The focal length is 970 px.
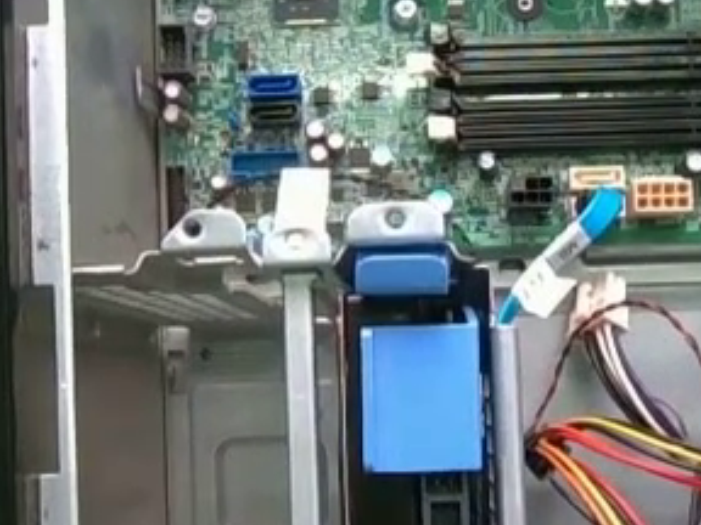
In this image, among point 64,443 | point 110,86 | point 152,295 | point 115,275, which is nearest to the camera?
point 64,443

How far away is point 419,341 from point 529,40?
175mm

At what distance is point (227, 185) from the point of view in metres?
0.317

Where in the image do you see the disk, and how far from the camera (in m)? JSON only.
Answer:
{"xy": [417, 499], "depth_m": 0.173}

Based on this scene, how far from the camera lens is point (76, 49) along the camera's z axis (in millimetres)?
264

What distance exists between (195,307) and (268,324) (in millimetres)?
53

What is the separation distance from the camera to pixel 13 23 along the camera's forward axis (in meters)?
0.172

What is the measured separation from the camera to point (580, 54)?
1.044 ft

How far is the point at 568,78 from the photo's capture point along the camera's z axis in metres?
0.315

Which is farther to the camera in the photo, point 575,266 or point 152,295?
point 575,266

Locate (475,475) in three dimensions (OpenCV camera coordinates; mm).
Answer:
(23, 39, 174)

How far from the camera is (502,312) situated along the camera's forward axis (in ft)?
0.866

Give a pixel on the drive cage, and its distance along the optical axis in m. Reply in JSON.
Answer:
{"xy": [205, 499], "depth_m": 0.326}

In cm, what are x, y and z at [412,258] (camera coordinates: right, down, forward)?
(1.1, 0.0, 16.8)

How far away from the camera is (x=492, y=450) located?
18.0 centimetres

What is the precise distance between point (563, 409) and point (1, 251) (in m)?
0.207

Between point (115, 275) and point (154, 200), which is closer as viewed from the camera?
point (115, 275)

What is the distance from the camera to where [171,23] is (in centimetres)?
33.2

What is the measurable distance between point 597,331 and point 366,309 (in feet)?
0.493
